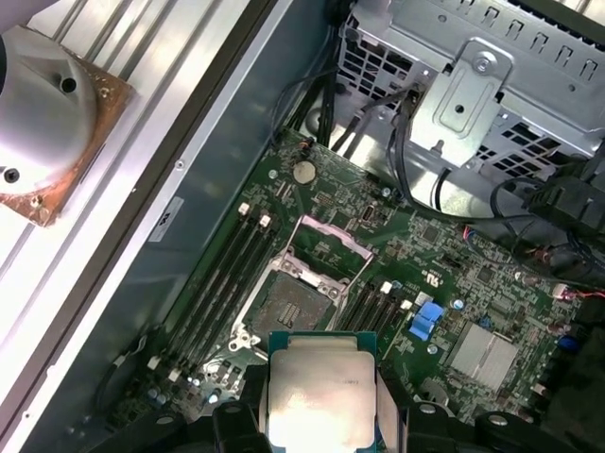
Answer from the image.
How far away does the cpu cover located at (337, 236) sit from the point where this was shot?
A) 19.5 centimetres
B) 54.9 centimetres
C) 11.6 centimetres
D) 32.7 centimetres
D) 32.7 centimetres
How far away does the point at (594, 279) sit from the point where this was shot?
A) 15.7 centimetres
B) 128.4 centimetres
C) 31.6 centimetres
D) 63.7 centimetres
C) 31.6 centimetres
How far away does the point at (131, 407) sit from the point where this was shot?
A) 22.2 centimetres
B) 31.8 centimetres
B) 31.8 centimetres
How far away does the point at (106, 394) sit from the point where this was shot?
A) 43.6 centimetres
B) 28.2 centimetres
B) 28.2 centimetres
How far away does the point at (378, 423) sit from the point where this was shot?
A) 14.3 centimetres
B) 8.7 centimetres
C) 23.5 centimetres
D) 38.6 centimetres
A) 14.3 centimetres
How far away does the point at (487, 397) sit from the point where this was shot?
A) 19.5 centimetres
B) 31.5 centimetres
B) 31.5 centimetres
